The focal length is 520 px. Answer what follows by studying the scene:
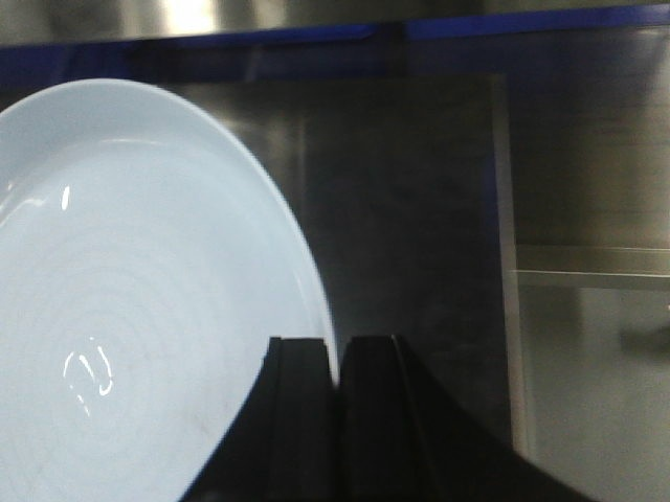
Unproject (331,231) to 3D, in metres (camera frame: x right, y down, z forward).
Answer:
(-0.003, 0.000, 0.316)

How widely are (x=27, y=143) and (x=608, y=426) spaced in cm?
101.9

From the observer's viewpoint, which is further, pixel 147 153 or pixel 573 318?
pixel 573 318

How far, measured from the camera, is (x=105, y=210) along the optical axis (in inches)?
6.63

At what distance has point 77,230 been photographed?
17.1cm

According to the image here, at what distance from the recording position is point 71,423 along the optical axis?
0.540ft

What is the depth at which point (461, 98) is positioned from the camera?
33.9 centimetres

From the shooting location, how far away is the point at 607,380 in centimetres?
95.4

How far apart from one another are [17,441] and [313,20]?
268 millimetres

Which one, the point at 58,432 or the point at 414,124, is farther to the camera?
the point at 414,124

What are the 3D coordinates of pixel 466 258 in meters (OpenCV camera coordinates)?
(0.073, 0.016, 0.293)

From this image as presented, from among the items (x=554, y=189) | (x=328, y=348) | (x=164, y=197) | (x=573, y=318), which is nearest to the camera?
(x=328, y=348)

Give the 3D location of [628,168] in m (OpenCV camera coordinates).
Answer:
(0.411, -0.087, 0.741)

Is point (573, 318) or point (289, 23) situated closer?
point (289, 23)

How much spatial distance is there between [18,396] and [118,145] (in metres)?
0.088

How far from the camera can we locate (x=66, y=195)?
173mm

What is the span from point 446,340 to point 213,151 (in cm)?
17.4

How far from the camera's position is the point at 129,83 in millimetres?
154

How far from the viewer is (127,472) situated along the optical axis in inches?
6.15

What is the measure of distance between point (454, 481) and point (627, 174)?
0.782 meters

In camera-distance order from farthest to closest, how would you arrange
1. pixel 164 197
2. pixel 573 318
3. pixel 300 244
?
pixel 573 318 → pixel 164 197 → pixel 300 244

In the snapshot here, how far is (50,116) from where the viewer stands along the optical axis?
0.548 feet

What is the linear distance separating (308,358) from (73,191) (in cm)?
11.2
